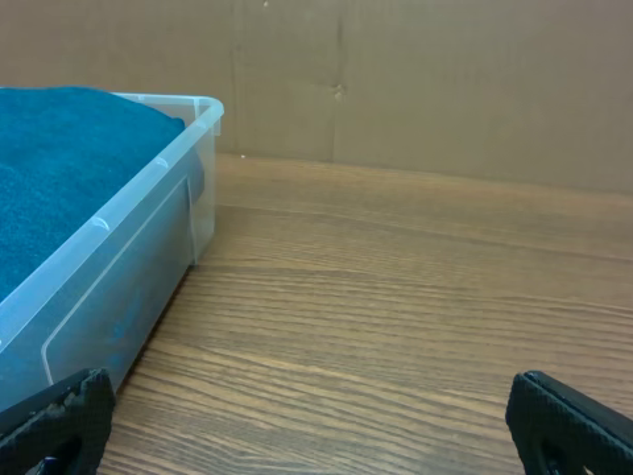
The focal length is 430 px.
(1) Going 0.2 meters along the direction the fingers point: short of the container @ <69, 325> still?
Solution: nope
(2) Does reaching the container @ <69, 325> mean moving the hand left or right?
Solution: I'd say left.
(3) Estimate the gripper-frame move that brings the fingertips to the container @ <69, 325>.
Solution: Move 0.118 meters to the left, 0.055 meters down and 0.098 meters forward.
